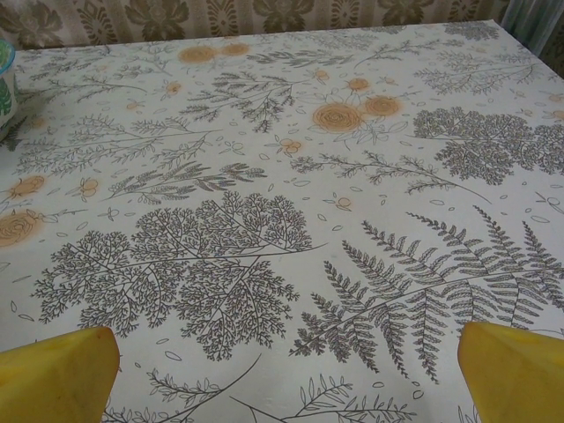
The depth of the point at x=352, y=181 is 9.2 in.
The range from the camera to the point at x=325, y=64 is 13.3 in.
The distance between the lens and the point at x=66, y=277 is 7.5 in.
